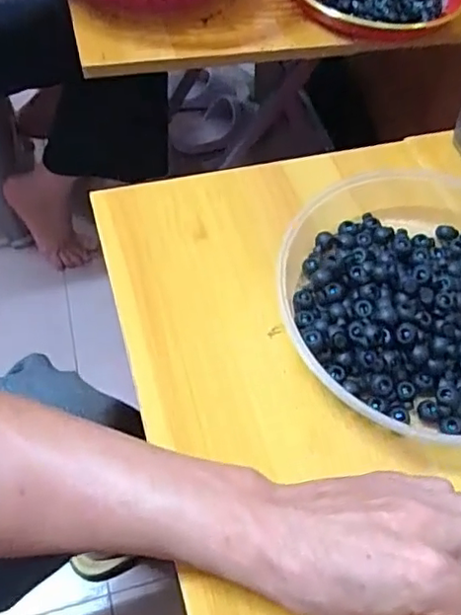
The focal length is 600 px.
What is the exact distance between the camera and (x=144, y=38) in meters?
0.630

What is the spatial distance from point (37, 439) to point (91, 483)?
0.037m

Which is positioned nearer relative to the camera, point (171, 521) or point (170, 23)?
point (171, 521)

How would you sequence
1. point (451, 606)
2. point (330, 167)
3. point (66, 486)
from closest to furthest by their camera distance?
point (451, 606), point (66, 486), point (330, 167)

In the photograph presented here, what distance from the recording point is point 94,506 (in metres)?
0.304

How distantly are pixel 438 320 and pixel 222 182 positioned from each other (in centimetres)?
22.2

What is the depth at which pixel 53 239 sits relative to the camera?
1.076 meters

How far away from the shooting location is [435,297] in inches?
16.89

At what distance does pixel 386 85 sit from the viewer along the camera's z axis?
1.157 meters

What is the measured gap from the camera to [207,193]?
1.741ft

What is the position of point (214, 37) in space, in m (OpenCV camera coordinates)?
(-0.017, -0.292, 0.641)

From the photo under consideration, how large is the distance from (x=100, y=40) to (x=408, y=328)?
17.90 inches

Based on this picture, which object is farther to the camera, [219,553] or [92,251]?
[92,251]

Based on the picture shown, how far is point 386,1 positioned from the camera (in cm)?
68.1

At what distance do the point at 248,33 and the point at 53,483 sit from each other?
52.9 cm

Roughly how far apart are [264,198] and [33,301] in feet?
2.103

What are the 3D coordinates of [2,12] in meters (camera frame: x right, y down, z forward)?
(-0.277, -0.359, 0.733)

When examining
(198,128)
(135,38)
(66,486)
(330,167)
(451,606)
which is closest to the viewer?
(451,606)

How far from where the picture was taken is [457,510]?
0.303 meters

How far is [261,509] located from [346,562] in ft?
0.158

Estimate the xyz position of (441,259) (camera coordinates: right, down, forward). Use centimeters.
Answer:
(16.7, -3.8, 46.7)

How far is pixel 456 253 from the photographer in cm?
47.5

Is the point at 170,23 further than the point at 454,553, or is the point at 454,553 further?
the point at 170,23
